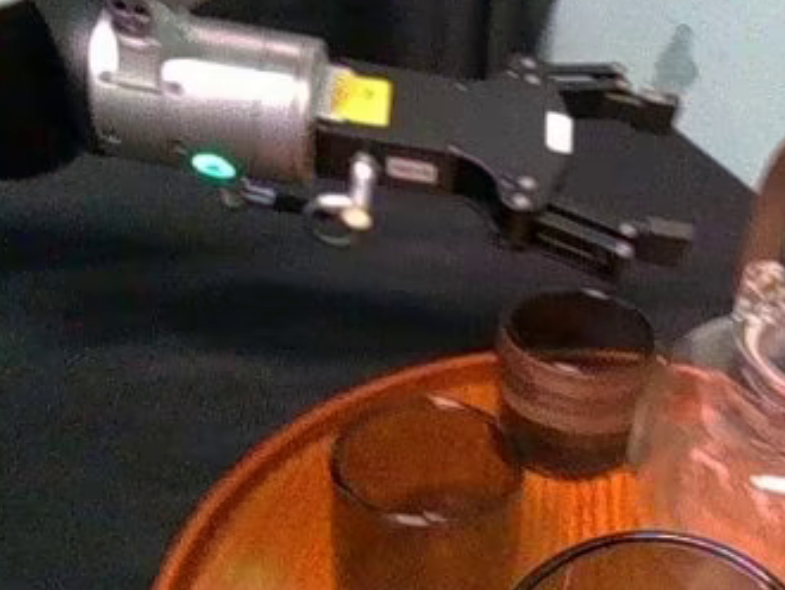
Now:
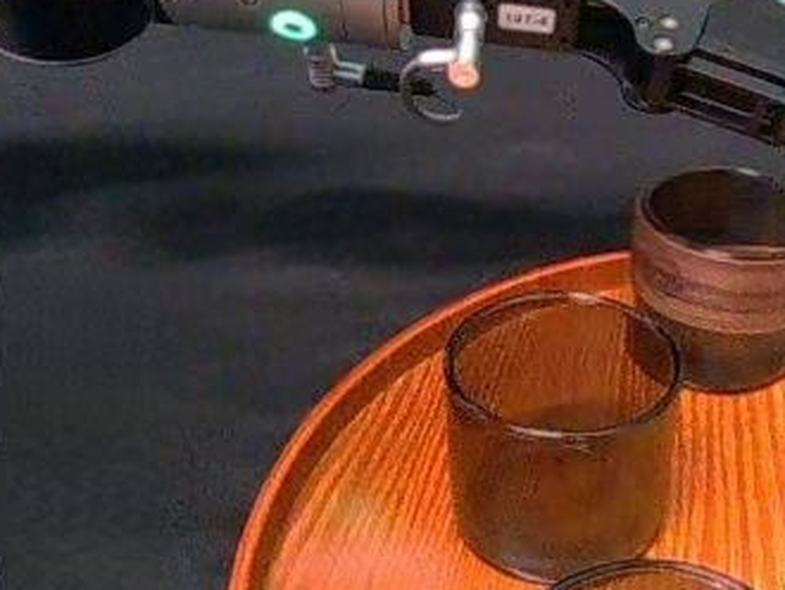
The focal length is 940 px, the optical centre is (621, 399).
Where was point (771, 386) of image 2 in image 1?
[609, 474]
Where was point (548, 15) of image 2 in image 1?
[429, 168]
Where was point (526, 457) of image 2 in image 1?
[398, 537]
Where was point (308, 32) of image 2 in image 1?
[226, 172]
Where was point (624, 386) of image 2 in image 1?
[483, 477]
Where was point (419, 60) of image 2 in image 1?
[320, 202]
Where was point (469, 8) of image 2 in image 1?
[364, 160]
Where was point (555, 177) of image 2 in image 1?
[438, 279]
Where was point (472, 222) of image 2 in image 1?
[361, 319]
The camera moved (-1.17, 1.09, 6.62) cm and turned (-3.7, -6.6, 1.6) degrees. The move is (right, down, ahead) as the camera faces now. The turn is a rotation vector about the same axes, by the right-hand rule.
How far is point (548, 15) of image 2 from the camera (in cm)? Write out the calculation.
Match in image 1: (429, 168)
Lens distortion: small
Corrected for the turn = (429, 168) rotated by (3.7, 6.6, -1.6) degrees = (530, 111)
Parallax in y = 111 - 15 = 96 px
Pixels from centre = 111 - 399 = -288 px
Depth = (focal length · move down - pixels from centre · move ahead) / parallax = (940 · 1.09 - (-288) · 6.62) / 96 = (1024.6 - (-1906.56)) / 96 = 2931.16 / 96 = 30.5 cm
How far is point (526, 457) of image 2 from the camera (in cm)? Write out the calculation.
Match in image 1: (398, 537)
Lens distortion: small
Corrected for the turn = (398, 537) rotated by (3.7, 6.6, -1.6) degrees = (514, 478)
Parallax in y = 478 - 457 = 21 px
Pixels from centre = 478 - 399 = 79 px
Depth = (focal length · move down - pixels from centre · move ahead) / parallax = (940 · 1.09 - 79 · 6.62) / 21 = (1024.6 - 522.98) / 21 = 501.62 / 21 = 23.9 cm
